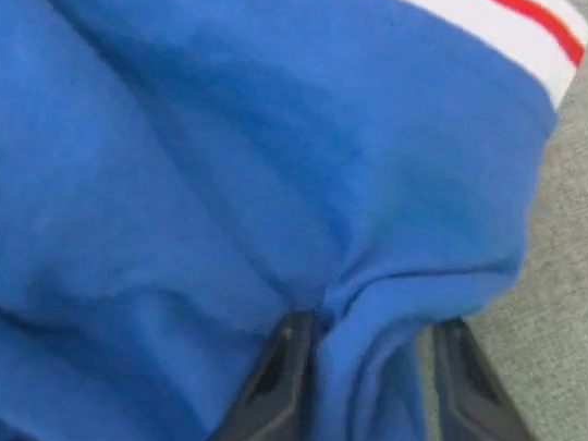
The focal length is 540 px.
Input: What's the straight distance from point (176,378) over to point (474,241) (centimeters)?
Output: 5.9cm
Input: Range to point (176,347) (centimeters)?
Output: 9.6cm
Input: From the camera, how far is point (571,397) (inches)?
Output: 4.6in
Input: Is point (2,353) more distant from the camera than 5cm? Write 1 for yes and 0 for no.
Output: 1
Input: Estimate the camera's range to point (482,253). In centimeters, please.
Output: 9.8cm
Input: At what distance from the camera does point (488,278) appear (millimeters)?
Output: 97mm
